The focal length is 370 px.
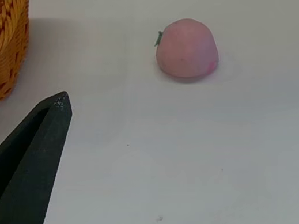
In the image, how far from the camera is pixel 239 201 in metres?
0.312

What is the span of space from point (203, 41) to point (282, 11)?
6.48 inches

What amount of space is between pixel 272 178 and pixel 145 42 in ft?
0.740

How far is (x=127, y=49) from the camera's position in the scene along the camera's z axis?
45.0 centimetres

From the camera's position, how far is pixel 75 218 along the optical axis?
315mm

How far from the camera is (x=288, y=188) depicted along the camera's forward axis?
317 millimetres

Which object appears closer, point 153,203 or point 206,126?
point 153,203

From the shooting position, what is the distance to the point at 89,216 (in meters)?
0.314

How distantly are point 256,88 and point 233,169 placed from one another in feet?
0.352

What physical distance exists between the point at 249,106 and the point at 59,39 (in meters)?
0.247

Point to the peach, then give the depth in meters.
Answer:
[186,49], 0.386 meters

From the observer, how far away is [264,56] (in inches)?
16.85

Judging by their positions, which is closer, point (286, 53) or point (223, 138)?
point (223, 138)

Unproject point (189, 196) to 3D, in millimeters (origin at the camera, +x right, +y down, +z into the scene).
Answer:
(35, 73, 319)

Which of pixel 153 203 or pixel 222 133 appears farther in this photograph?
pixel 222 133

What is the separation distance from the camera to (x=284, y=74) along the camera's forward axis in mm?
408

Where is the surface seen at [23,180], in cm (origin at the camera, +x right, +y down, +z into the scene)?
(-2.9, 1.6, 8.7)

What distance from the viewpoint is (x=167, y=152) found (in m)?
0.350
